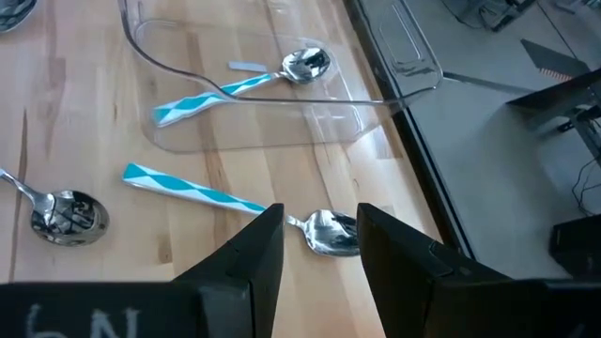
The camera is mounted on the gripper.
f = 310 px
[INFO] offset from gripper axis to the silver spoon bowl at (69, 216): 0.145 meters to the left, 0.034 meters down
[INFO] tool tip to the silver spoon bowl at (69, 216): 0.160 meters
